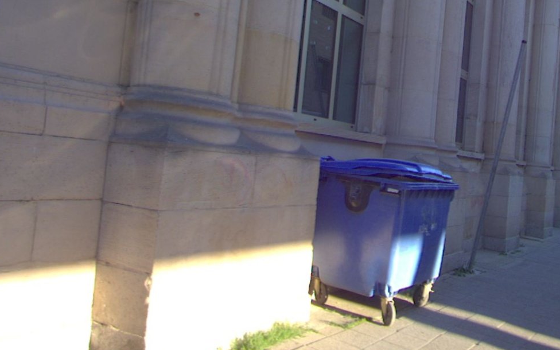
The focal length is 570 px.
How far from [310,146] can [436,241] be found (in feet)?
4.83

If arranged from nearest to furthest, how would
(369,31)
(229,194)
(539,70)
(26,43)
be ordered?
(26,43) < (229,194) < (369,31) < (539,70)

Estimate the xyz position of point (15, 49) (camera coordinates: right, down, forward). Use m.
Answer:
(-1.40, -0.66, 3.28)

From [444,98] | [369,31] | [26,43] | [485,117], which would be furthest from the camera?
[485,117]

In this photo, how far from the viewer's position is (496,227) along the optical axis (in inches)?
367

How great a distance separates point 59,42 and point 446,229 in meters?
3.68

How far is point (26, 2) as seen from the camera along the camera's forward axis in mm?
3330

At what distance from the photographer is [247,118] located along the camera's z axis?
4221 mm

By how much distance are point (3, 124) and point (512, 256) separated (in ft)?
26.9

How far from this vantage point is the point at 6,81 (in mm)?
3257

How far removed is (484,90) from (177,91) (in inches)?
287

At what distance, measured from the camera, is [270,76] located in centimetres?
424

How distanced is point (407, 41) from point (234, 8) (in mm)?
3302

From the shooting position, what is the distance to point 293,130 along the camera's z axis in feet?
14.3

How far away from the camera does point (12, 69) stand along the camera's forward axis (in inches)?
130

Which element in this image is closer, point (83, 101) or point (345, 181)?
point (83, 101)

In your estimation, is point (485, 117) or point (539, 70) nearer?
point (485, 117)

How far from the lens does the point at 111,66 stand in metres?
3.78

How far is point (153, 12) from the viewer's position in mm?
3674

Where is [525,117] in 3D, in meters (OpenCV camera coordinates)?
(5.47, -1.21, 11.91)

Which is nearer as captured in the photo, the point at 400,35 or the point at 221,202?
the point at 221,202

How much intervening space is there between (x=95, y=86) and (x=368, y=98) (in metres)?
3.61

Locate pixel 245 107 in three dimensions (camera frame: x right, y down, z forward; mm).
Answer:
(-239, -484, 4234)
